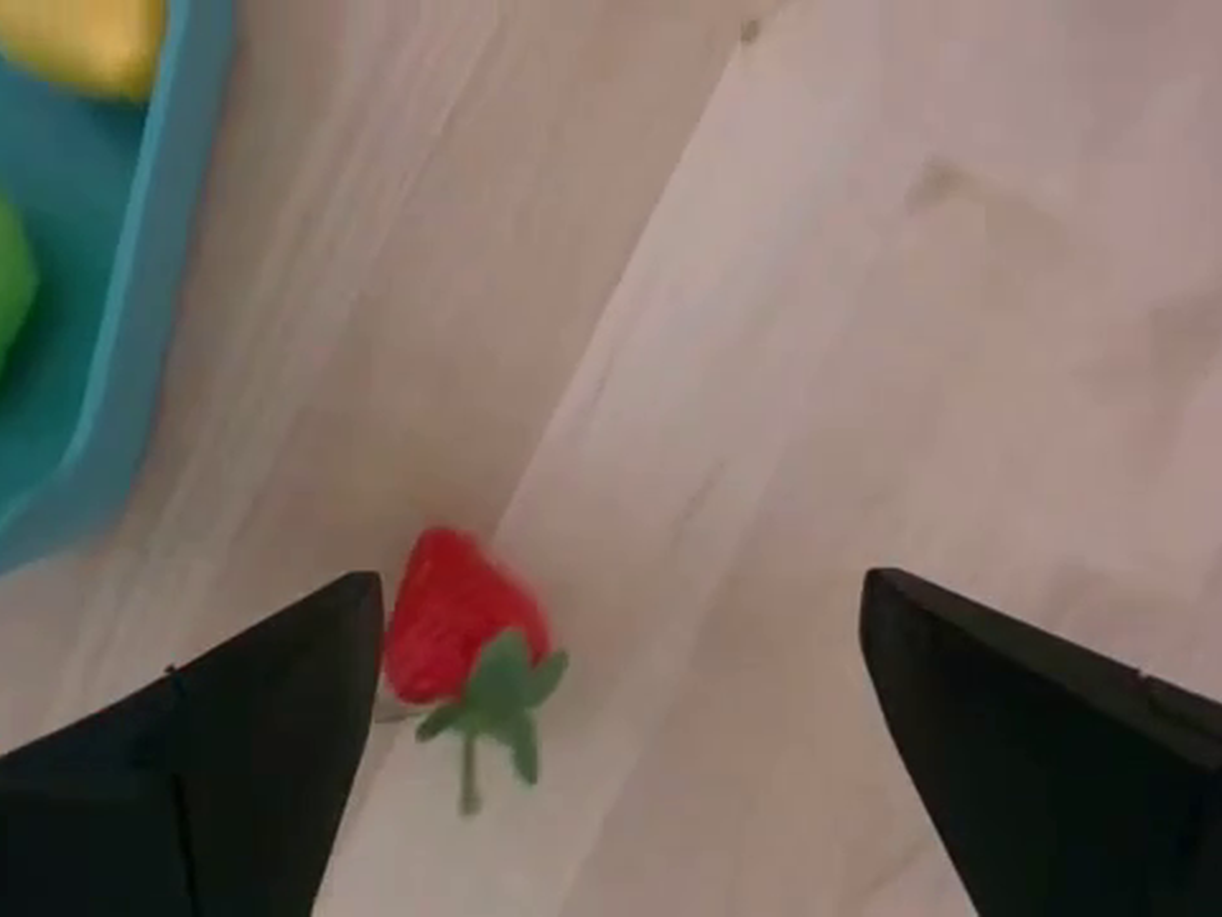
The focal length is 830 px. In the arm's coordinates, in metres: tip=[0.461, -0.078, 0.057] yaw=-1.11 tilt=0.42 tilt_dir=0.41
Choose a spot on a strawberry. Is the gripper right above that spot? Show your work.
Strawberry: pixel (449, 620)
Where the gripper would land: (586, 569)
Error right in the image ≈ -0.026 m
Error up in the image ≈ -0.007 m
Image right, in the arm's axes = (cos(yaw), sin(yaw)) = (cos(-1.11), sin(-1.11)) = (0.445, -0.896)
Image up, in the arm's axes = (-sin(yaw), cos(yaw)) = (0.896, 0.445)
Move = error right × image right + error up × image up = -0.026 × (0.445, -0.896) + (-0.007) × (0.896, 0.445) = (-0.018, 0.020) m
New position = tip + move = (0.461, -0.078) + (-0.018, 0.020) = (0.443, -0.058) m
Distance to move = √((-0.018)² + 0.020²) = 0.027 m
Lined up (within 0.02 m)? 0.027 ≥ 0.02, so no
